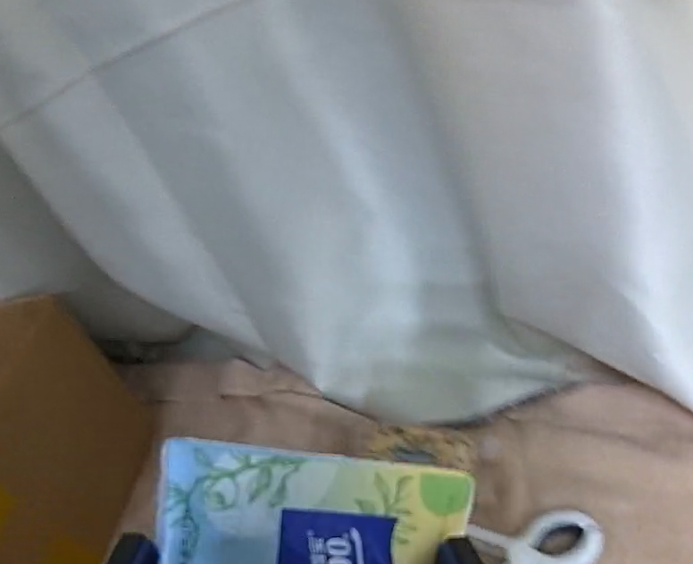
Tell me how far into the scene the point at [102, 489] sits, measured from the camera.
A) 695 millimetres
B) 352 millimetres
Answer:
B
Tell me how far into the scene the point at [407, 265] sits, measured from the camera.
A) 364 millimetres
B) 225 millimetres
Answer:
A
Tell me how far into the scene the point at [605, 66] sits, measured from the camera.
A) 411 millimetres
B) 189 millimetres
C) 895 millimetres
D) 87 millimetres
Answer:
B
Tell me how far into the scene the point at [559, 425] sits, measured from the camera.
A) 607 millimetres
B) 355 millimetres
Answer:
B
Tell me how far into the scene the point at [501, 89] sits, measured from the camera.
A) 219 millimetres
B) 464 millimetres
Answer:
A
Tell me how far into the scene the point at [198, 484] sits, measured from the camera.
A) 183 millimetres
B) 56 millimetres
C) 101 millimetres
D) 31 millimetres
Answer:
C
